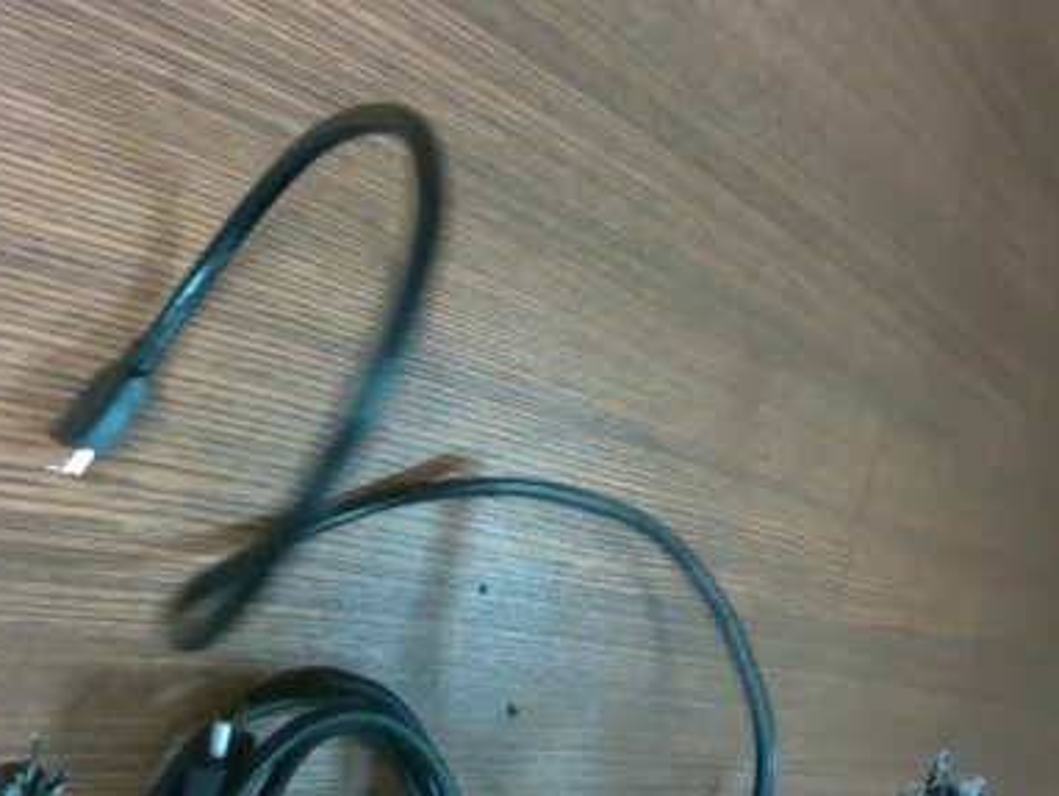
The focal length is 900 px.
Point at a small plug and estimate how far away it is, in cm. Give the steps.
Position in the image: (101, 414)
Endpoints: (60, 470), (136, 367)
Span in pixels = sqrt((136 - 60)**2 + (470 - 367)**2) = 128 px
True span ~ 2.9 cm
Distance from the camera = focal length * true span / span in pixels = 900 * 2.9 / 128 = 20.4 cm
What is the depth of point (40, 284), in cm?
19.3
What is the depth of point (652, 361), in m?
0.317
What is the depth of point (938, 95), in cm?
41.7
